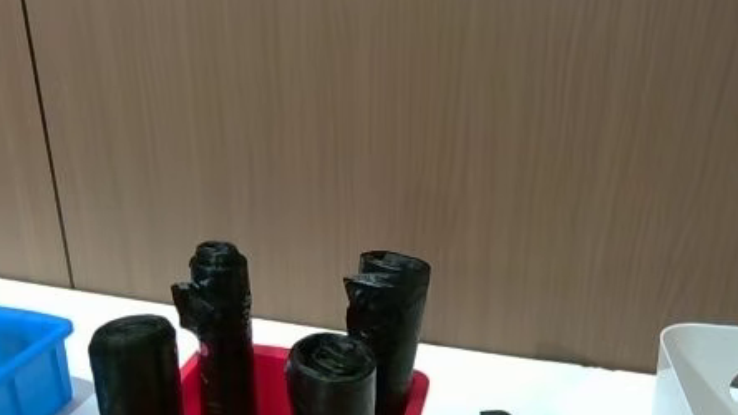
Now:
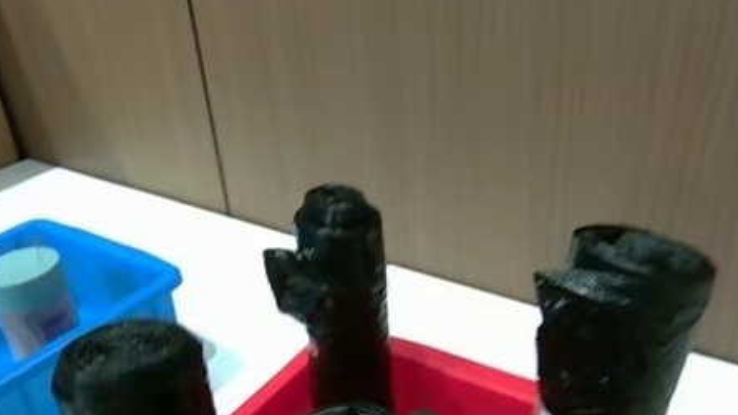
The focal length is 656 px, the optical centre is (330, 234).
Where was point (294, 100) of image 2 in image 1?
[138, 189]
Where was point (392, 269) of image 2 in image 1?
hidden
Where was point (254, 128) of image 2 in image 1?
[100, 213]
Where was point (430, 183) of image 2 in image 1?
[250, 247]
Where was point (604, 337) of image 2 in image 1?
[381, 307]
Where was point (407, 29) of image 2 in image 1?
[230, 138]
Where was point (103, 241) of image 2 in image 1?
out of view
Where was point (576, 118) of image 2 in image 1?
[349, 196]
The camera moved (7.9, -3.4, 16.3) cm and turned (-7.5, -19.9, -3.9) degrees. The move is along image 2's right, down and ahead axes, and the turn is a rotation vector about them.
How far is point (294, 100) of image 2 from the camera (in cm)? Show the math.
Match in image 1: (138, 189)
Lens distortion: small
Without the rotation = (138, 189) rotated by (7.5, 19.9, 3.9) degrees = (376, 99)
Disparity in x = 376 - 294 = 82 px
Pixels from centre = 376 - 330 = 46 px
Depth = (focal length * move right - pixels from centre * move ahead) / disparity = (656 * 7.9 - 46 * 16.3) / 82 = (5182.4 - 749.8) / 82 = 4432.6 / 82 = 54.1 cm
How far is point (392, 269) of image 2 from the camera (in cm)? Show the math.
Match in image 1: hidden, so can't triangulate
Depth by eye ~ 54.8 cm
